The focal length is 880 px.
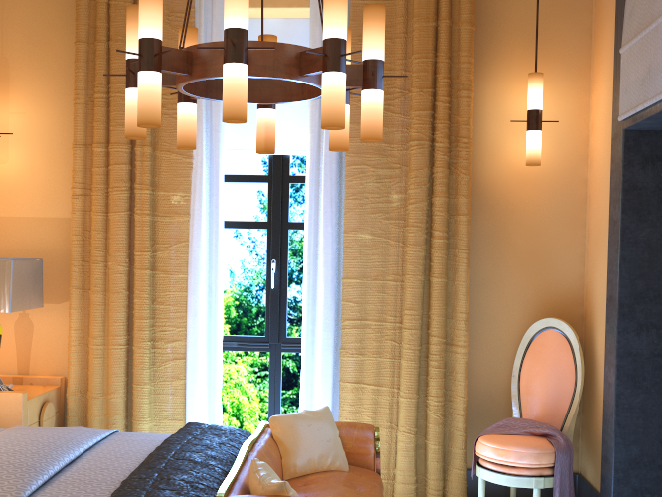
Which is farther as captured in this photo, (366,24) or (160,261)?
(160,261)

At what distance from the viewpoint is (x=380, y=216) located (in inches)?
208

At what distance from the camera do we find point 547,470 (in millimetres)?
4707

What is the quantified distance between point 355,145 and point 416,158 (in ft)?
1.24

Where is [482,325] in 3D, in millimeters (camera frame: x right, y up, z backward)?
(923, -471, -5402)

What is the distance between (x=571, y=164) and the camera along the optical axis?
17.7ft

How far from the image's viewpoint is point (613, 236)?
469cm

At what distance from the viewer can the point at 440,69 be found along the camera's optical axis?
17.1 feet

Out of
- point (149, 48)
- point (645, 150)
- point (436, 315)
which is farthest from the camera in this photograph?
point (436, 315)

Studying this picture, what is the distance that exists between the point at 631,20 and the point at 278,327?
2.74m

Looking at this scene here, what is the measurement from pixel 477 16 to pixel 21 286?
3137 mm

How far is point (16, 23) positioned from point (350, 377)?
9.99ft

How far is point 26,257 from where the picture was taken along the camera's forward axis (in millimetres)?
5519

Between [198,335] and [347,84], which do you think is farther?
[198,335]

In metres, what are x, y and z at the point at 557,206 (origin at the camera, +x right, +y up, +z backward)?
(1.36, 0.25, -5.39)

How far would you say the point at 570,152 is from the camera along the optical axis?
212 inches

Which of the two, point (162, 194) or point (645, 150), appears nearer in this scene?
point (645, 150)

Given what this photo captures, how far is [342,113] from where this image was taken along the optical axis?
3.19 meters

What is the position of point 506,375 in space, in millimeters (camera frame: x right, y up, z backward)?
(1069, -774, -5396)

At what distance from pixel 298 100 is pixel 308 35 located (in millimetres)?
2026

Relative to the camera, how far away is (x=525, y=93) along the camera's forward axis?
5.40 metres

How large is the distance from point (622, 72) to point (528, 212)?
3.63 feet

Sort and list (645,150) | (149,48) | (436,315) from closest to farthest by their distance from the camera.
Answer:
(149,48) < (645,150) < (436,315)
